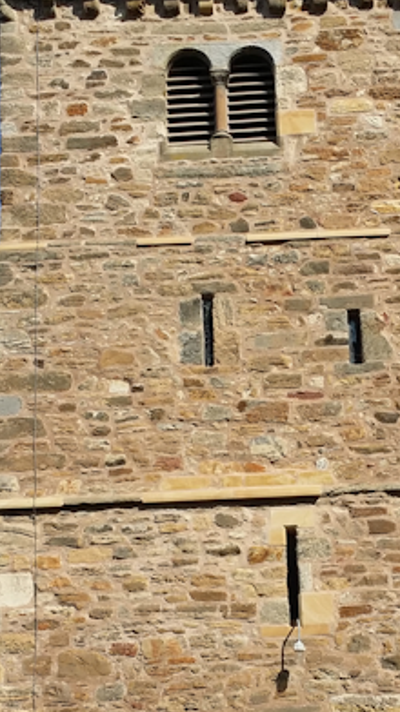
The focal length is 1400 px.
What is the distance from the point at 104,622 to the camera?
13.7 m

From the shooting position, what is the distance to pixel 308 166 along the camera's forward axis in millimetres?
15288

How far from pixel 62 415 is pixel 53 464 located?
1.73 ft

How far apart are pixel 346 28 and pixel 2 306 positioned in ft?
16.3

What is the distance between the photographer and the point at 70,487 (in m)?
14.2

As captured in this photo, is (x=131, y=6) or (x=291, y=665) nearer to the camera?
(x=291, y=665)

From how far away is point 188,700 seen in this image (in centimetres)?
1335

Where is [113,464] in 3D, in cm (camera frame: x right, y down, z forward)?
(-87, 110, 1426)

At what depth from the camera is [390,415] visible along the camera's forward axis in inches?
561

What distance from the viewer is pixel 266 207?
15154mm

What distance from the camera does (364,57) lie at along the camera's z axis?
15.7 metres

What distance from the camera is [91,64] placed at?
15812 millimetres

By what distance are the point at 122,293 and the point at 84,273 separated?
473 millimetres

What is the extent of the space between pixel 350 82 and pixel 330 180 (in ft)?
4.03

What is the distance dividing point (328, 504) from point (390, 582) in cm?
100

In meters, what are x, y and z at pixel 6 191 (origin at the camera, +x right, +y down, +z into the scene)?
(-2.08, -1.77, 15.35)

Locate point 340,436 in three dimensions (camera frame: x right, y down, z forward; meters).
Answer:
(1.44, 0.82, 14.21)

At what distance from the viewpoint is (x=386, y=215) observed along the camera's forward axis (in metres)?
15.0

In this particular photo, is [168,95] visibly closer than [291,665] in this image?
No

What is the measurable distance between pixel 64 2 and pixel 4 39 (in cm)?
79
